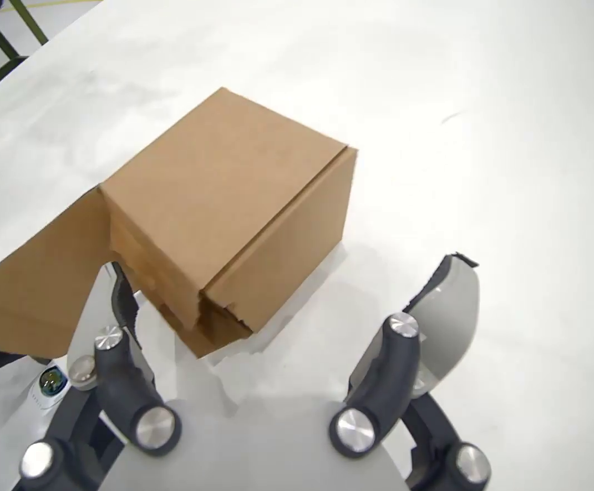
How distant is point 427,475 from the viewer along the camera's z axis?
0.070 meters

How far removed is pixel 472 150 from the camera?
0.660 ft

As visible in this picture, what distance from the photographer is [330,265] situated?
17.1 centimetres

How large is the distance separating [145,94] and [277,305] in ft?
0.964

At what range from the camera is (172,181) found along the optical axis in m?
0.103

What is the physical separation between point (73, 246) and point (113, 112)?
0.249 meters

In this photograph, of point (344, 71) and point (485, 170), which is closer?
point (485, 170)

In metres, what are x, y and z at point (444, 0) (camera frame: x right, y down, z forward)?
(0.170, -0.280, 0.298)

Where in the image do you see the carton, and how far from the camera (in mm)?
(232, 201), 100 mm

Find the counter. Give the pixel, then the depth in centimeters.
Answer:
[475,103], 22.2 centimeters

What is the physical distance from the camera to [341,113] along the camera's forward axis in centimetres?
23.2

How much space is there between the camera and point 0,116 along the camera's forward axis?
1.004ft

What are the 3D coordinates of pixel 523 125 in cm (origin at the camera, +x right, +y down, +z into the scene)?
(17.2, -9.1, 20.8)

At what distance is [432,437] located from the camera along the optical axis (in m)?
0.076

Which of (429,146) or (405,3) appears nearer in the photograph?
(429,146)

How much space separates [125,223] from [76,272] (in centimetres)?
4.0

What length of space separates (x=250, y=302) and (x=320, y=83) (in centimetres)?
23.0

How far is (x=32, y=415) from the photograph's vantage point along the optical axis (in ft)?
1.092

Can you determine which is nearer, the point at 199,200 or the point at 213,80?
the point at 199,200
